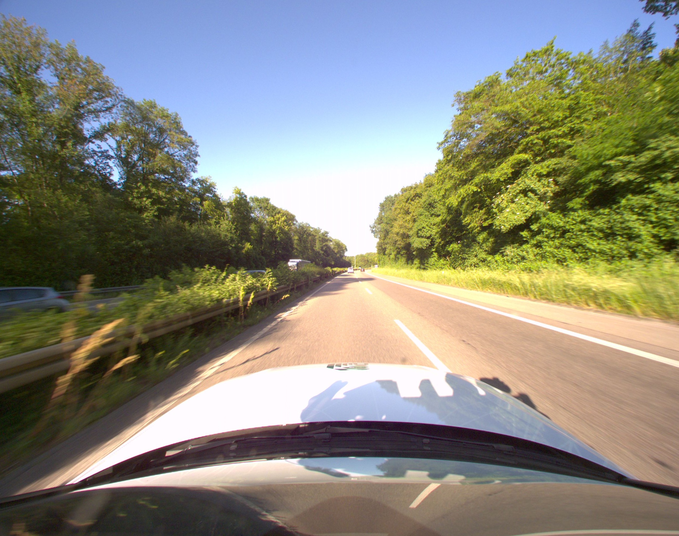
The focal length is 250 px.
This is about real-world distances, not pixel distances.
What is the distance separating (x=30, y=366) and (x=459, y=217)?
95.2 ft

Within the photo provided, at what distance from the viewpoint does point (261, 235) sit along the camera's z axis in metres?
69.2

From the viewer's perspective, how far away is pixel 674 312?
21.0ft

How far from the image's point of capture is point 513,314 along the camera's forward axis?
25.9 ft

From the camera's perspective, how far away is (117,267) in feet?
72.4

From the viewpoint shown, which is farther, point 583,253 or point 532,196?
point 532,196

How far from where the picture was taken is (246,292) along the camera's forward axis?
7756mm

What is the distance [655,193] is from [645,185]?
433 millimetres

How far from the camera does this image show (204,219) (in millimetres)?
54977

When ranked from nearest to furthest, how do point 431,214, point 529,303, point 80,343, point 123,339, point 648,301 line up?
point 80,343
point 123,339
point 648,301
point 529,303
point 431,214

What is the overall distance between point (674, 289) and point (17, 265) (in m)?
29.7

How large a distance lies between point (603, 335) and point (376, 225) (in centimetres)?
7025

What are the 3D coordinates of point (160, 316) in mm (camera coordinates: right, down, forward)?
(-2915, 785, 4038)

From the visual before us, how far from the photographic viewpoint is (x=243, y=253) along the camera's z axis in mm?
49842

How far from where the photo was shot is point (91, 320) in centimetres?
334

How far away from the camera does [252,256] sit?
50.8 meters

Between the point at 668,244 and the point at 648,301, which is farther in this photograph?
the point at 668,244

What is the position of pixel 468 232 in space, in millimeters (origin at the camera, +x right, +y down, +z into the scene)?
(12135, -3241, 24809)

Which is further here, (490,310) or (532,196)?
(532,196)

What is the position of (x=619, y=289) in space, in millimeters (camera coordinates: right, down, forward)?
(8219, 691, 7582)

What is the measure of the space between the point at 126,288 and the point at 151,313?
890 inches

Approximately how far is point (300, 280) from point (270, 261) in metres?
60.8

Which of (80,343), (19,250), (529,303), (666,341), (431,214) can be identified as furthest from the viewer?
(431,214)
